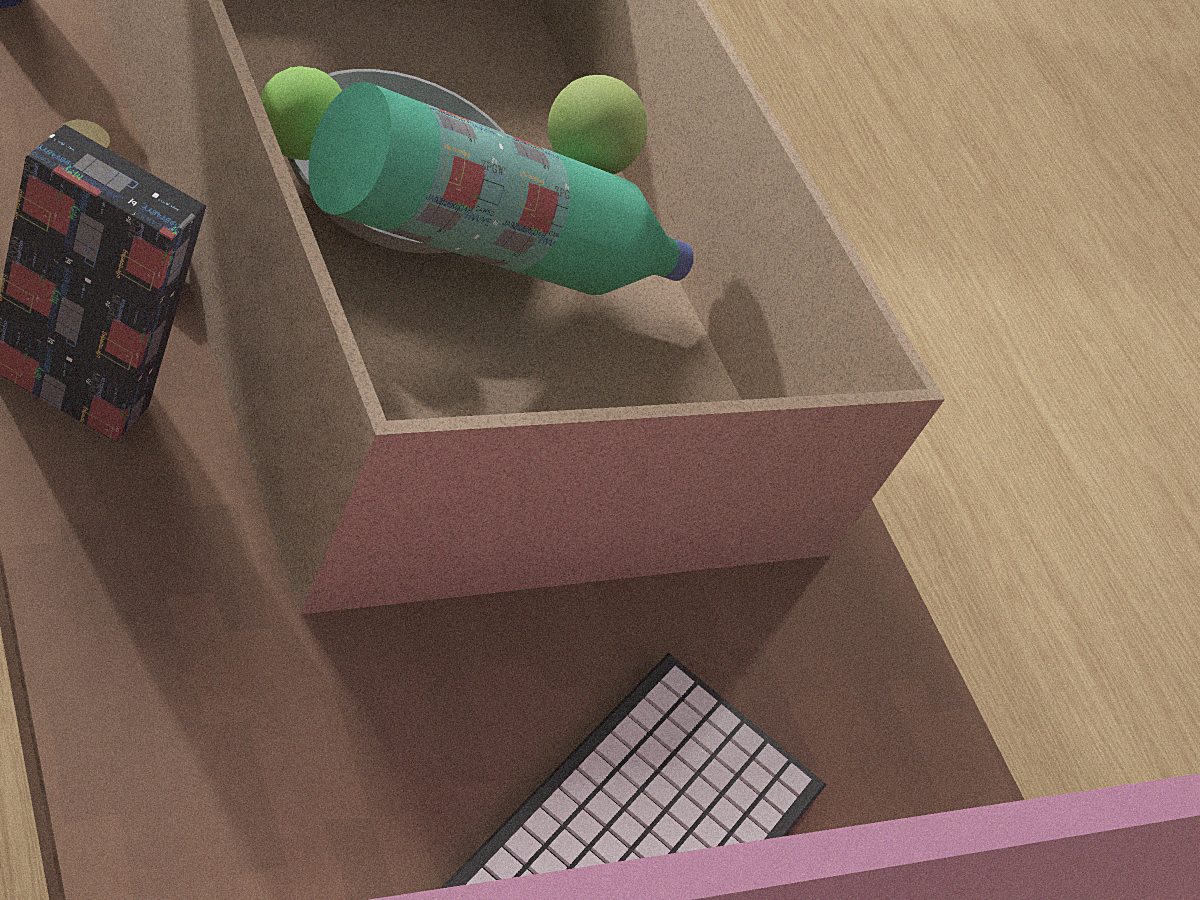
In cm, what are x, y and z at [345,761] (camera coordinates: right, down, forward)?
(-14.7, 18.0, 109.0)

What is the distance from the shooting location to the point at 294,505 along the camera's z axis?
3.749 feet

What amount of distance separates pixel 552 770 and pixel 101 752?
0.266 meters

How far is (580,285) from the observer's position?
1350 millimetres

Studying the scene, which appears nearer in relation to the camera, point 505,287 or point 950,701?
point 950,701

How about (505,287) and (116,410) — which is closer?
(116,410)

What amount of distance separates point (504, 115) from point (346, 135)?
0.330 meters

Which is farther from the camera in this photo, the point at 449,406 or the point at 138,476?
the point at 449,406

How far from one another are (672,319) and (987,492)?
119.0 centimetres

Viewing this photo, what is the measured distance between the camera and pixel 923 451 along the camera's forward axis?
2.538 meters

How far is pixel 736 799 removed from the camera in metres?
1.151

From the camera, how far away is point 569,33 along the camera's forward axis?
160.3 cm

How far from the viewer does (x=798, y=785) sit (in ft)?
3.857

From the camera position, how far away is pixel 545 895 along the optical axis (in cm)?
70.1

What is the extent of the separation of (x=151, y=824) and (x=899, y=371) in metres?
0.558

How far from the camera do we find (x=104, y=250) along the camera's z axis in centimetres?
108.1

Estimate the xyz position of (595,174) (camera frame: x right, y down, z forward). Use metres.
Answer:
(-0.003, -0.194, 1.328)
